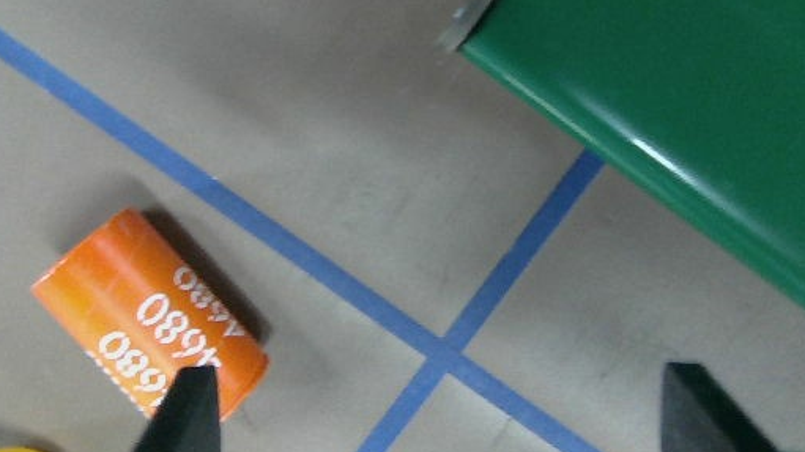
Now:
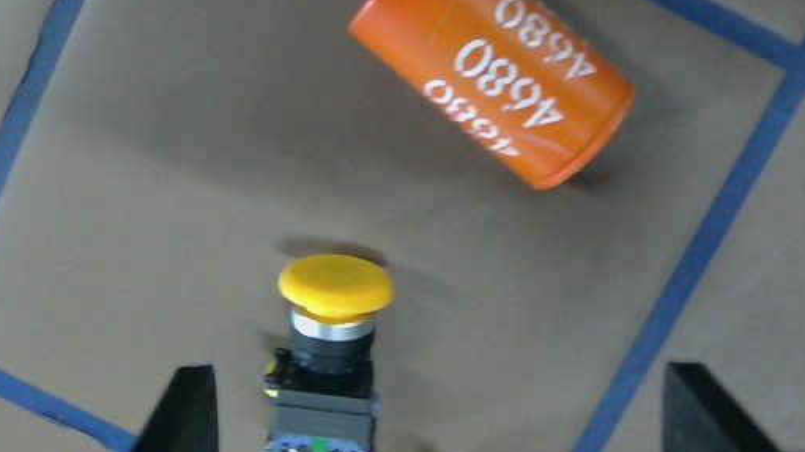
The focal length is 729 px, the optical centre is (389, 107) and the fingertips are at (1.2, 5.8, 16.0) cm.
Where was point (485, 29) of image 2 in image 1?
[125, 325]
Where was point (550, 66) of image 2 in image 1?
[178, 361]
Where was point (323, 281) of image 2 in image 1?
out of view
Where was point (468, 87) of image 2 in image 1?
[110, 365]
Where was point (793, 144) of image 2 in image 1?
[426, 418]
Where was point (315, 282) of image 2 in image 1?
out of view
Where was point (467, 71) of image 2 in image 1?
[108, 353]
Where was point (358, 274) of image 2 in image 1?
out of view
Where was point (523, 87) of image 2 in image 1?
[151, 375]
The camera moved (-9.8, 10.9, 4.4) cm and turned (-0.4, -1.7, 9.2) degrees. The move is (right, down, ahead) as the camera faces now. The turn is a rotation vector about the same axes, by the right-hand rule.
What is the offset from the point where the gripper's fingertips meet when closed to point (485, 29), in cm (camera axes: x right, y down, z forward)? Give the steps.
Match in image 1: (125, 325)
Lens distortion: small
Corrected for the turn = (125, 325) rotated by (0.4, 1.7, -9.2) degrees = (187, 355)
Disparity in y = 355 − 29 = 326 px
Pixels from centre = 355 − 107 = 248 px
Depth = (focal length × move down − pixels from centre × move ahead) ÷ disparity = (729 × 10.9 − 248 × 4.4) ÷ 326 = (7946.1 − 1091.2) ÷ 326 = 6854.9 ÷ 326 = 21.0 cm
Right of the camera = (x − centre x) × depth ÷ focal length = (485 − 389) × 21.0 ÷ 729 = 2.8 cm
Down from the camera = (y − centre y) × depth ÷ focal length = (29 − 107) × 21.0 ÷ 729 = -2.2 cm
Offset = (right, down, depth) − fingertips = (2.8, -2.2, 21.0) − (1.2, 5.8, 16.0) = (1.6, -8.0, 5.0) cm
Would the fingertips close on that exact spot? no
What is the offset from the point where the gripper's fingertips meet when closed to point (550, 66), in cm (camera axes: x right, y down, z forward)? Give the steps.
Match in image 1: (178, 361)
Lens distortion: small
Corrected for the turn = (178, 361) rotated by (0.4, 1.7, -9.2) degrees = (244, 382)
Disparity in y = 382 − 66 = 316 px
Pixels from centre = 382 − 107 = 275 px
Depth = (focal length × move down − pixels from centre × move ahead) ÷ disparity = (729 × 10.9 − 275 × 4.4) ÷ 316 = (7946.1 − 1210) ÷ 316 = 6736.1 ÷ 316 = 21.3 cm
Right of the camera = (x − centre x) × depth ÷ focal length = (550 − 389) × 21.3 ÷ 729 = 4.7 cm
Down from the camera = (y − centre y) × depth ÷ focal length = (66 − 107) × 21.3 ÷ 729 = -1.2 cm
Offset = (right, down, depth) − fingertips = (4.7, -1.2, 21.3) − (1.2, 5.8, 16.0) = (3.5, -7.0, 5.3) cm
Would the fingertips close on that exact spot? no
